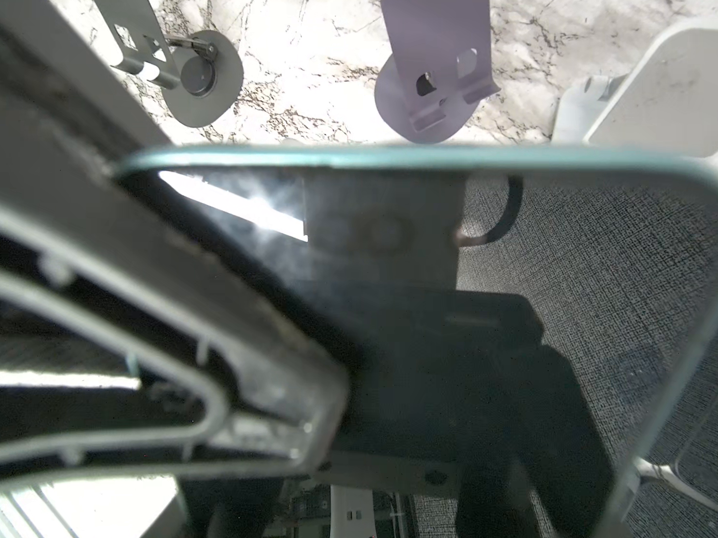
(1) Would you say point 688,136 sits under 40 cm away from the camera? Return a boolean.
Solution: true
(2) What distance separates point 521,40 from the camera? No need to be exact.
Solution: 25 cm
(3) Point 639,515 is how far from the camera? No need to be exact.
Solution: 22 cm
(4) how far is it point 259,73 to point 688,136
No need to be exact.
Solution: 30 cm
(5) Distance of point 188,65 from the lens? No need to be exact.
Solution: 30 cm
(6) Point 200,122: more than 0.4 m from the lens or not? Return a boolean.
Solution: false
